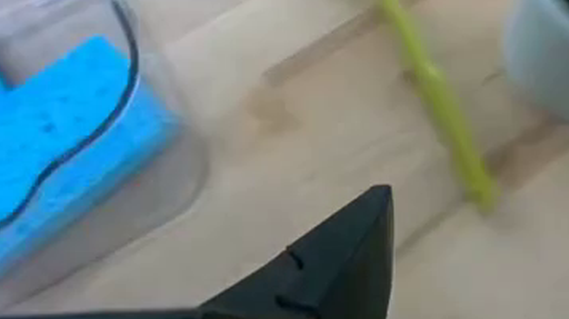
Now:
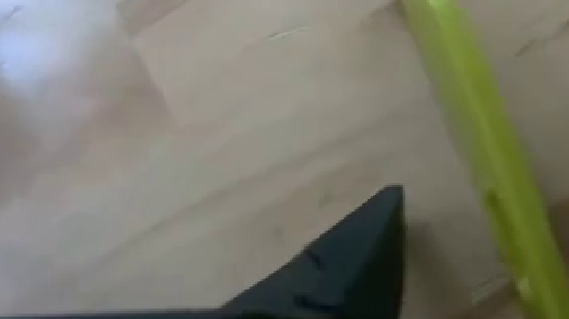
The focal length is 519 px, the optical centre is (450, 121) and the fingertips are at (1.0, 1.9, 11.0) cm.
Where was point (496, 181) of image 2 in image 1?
[460, 147]
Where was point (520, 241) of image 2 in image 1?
[472, 173]
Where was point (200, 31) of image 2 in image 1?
[310, 85]
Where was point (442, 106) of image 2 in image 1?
[432, 120]
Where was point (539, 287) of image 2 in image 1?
[480, 186]
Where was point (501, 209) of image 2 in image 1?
[464, 161]
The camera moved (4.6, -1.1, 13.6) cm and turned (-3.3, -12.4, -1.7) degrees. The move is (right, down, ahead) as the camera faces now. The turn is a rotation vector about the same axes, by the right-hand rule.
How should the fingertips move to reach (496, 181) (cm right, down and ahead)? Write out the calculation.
Match in image 1: (460, 147)
Lens distortion: small
Corrected for the turn = (460, 147) rotated by (3.3, 12.4, 1.7) degrees = (574, 119)
Parallax in x = 574 - 496 = 78 px
Pixels from centre = 574 - 450 = 124 px
Depth = (focal length * move right - pixels from centre * move ahead) / parallax = (519 * 4.6 - 124 * 13.6) / 78 = (2387.4 - 1686.4) / 78 = 701 / 78 = 9.0 cm
Right of the camera = (x - centre x) * depth / focal length = (496 - 450) * 9.0 / 519 = 0.8 cm
Down from the camera = (y - centre y) * depth / focal length = (181 - 121) * 9.0 / 519 = 1.0 cm
Offset = (right, down, depth) - fingertips = (0.8, 1.0, 9.0) - (1.0, 1.9, 11.0) = (-0.2, -0.9, -2.0) cm
Between the fingers? maybe
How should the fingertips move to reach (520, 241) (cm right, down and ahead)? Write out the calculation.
Match in image 1: (472, 173)
Lens distortion: small
Corrected for the turn = (472, 173) rotated by (3.3, 12.4, 1.7) degrees = (586, 146)
Parallax in y = 146 - 241 = -95 px
Pixels from centre = 146 - 121 = 25 px
Depth = (focal length * move down - pixels from centre * move ahead) / parallax = (519 * (-1.1) - 25 * 13.6) / (-95) = (-570.9 - 340) / (-95) = -910.9 / (-95) = 9.6 cm
Right of the camera = (x - centre x) * depth / focal length = (520 - 450) * 9.6 / 519 = 1.3 cm
Down from the camera = (y - centre y) * depth / focal length = (241 - 121) * 9.6 / 519 = 2.2 cm
Offset = (right, down, depth) - fingertips = (1.3, 2.2, 9.6) - (1.0, 1.9, 11.0) = (0.3, 0.3, -1.4) cm
Between the fingers? yes
